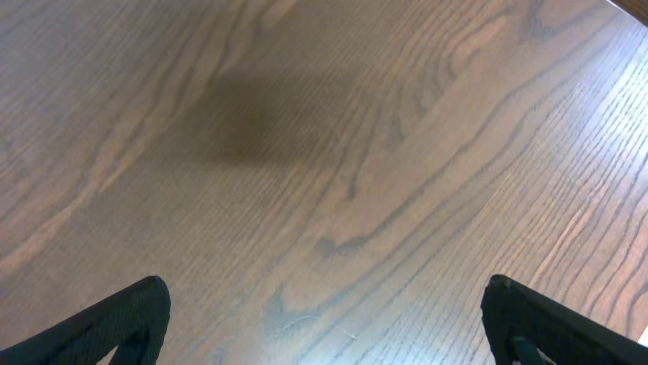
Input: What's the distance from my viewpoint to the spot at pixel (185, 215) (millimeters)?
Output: 299 mm from the camera.
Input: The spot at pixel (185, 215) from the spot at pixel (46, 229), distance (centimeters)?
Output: 12.6 cm or so.
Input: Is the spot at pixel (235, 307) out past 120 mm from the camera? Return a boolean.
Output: true
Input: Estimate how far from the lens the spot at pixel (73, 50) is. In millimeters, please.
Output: 331 mm, roughly.
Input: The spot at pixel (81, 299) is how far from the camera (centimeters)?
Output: Roughly 28.3 cm.
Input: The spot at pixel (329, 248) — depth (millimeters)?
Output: 296 mm or so.
